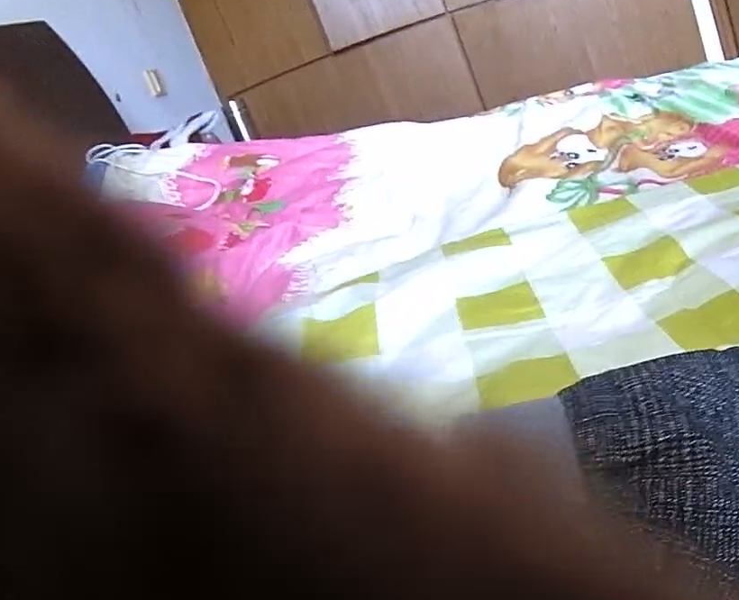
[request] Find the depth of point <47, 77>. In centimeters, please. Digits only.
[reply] 119.3
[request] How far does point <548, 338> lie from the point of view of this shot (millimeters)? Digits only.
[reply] 393
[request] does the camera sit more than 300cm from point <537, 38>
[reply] No
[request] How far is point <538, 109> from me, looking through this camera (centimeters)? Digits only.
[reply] 107.2
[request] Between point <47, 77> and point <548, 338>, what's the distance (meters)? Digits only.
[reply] 1.199
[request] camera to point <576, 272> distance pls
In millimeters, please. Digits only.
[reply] 467
